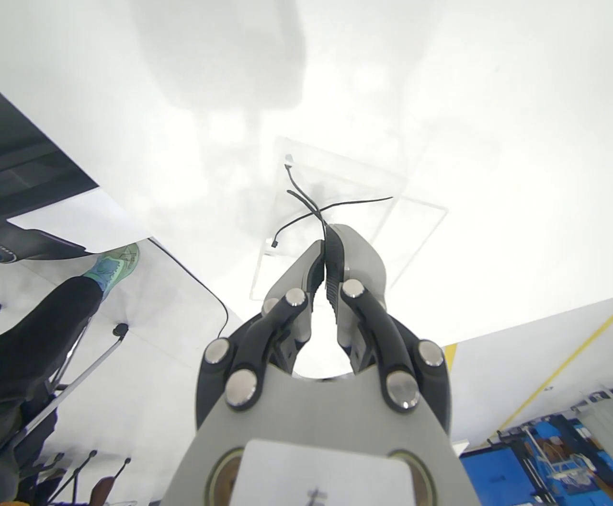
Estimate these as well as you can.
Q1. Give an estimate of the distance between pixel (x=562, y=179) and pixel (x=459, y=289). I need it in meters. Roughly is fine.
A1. 0.13 m

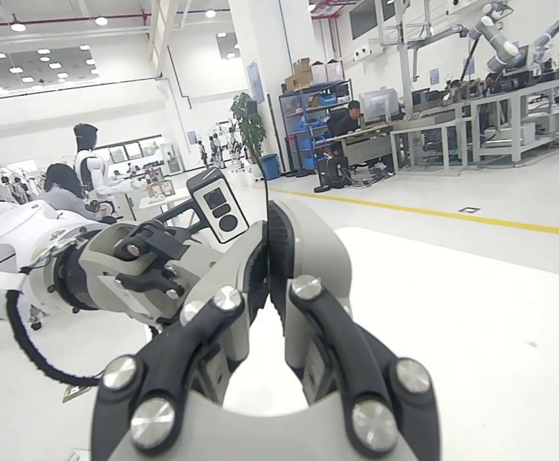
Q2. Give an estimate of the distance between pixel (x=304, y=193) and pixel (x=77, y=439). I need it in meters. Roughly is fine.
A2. 3.42 m

